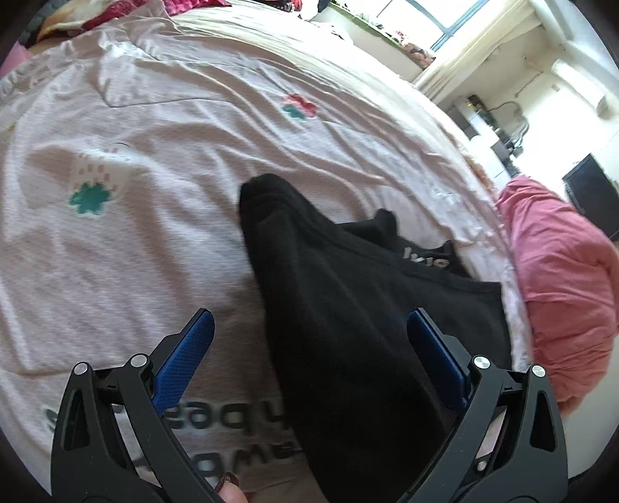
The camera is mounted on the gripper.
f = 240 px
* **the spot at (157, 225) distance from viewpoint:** 0.129 metres.
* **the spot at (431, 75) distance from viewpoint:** 1.859 metres.
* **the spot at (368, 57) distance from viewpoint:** 0.956 metres.
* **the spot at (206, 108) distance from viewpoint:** 0.196 metres.
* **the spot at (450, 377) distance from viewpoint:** 0.064 metres.
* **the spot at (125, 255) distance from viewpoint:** 0.115 metres.
